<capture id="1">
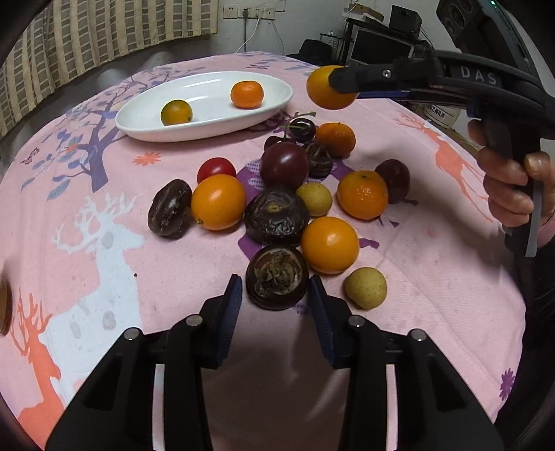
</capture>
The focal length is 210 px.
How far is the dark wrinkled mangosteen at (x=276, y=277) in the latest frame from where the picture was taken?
0.111 m

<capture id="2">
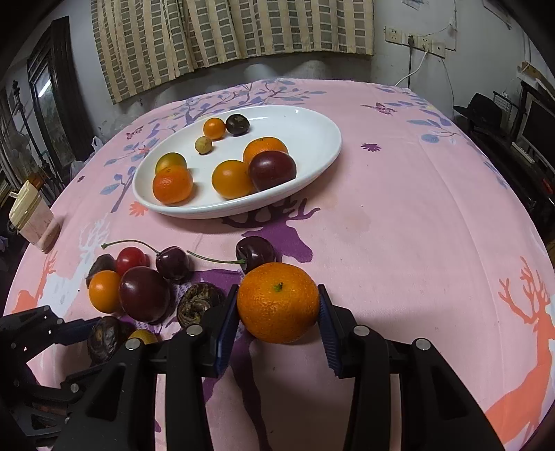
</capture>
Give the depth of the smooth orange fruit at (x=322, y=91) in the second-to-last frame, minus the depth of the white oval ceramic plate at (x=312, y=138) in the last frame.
-0.130 m

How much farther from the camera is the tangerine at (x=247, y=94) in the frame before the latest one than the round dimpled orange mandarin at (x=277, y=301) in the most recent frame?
0.142 m

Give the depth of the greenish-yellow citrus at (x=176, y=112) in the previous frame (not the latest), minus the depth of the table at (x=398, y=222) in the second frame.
0.035 m

